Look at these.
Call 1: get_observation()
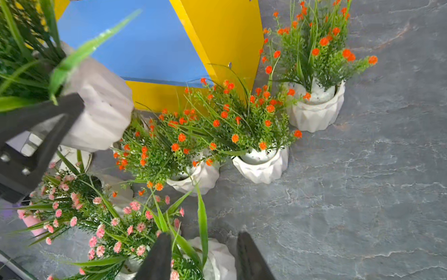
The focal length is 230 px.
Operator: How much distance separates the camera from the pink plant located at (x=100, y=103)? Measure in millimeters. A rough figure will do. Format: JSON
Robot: {"value_mm": 206}
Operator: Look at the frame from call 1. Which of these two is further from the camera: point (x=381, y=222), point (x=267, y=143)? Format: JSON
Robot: {"value": "point (x=381, y=222)"}
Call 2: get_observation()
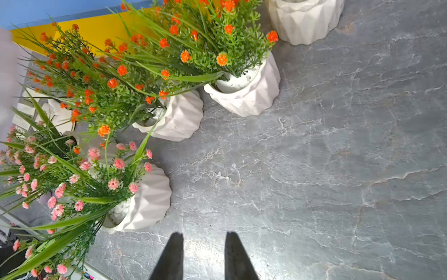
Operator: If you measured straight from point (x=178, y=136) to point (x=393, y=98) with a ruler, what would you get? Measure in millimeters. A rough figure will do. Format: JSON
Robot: {"value_mm": 267}
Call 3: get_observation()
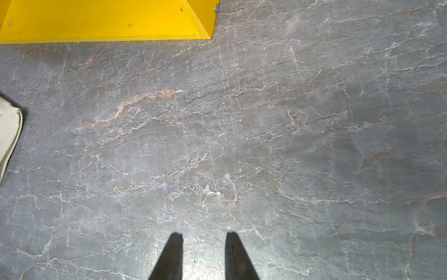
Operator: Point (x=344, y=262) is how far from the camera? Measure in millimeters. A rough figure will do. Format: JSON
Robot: {"value_mm": 204}
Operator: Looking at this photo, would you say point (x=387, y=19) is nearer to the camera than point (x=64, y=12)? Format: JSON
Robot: {"value": true}
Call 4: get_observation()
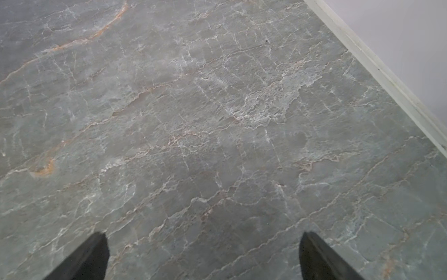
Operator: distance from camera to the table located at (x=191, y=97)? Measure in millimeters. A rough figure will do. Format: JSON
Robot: {"value_mm": 212}
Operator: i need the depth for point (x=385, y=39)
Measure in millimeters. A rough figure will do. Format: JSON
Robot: {"value_mm": 268}
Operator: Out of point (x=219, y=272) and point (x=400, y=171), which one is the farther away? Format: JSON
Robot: {"value": "point (x=400, y=171)"}
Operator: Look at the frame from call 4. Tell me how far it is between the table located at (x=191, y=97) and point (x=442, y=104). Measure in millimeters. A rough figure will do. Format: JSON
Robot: {"value_mm": 232}
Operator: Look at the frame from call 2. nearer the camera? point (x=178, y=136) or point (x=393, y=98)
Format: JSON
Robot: {"value": "point (x=393, y=98)"}
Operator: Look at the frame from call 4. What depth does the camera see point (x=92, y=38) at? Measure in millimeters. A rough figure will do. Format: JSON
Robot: {"value_mm": 249}
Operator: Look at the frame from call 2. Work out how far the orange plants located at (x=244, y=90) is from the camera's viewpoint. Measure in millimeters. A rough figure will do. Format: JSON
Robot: {"value_mm": 248}
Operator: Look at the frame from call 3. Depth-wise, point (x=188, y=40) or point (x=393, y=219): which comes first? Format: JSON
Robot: {"value": "point (x=393, y=219)"}
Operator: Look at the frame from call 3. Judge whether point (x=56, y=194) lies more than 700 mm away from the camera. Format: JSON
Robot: {"value": false}
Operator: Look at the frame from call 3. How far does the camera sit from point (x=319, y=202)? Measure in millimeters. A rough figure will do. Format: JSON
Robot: {"value_mm": 215}
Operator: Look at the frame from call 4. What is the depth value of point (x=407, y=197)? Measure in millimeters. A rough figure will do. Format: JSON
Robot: {"value_mm": 176}
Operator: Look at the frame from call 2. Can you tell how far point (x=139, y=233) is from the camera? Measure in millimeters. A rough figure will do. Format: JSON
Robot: {"value_mm": 371}
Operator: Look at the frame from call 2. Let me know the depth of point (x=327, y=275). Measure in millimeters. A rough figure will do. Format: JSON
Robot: {"value_mm": 276}
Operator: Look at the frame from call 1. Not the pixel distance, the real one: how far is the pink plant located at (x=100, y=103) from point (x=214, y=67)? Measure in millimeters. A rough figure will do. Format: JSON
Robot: {"value_mm": 140}
